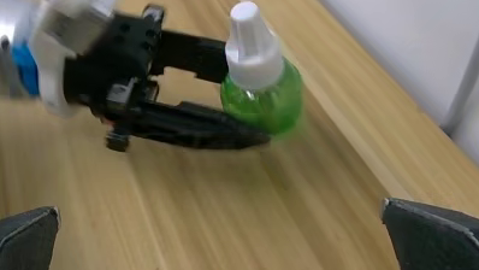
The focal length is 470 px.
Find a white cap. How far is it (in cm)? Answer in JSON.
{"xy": [253, 50], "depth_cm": 25.1}
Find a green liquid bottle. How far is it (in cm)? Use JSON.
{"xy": [261, 89], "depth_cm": 26.8}
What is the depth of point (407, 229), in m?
0.095
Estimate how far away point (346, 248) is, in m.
0.260
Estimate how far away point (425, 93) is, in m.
0.314
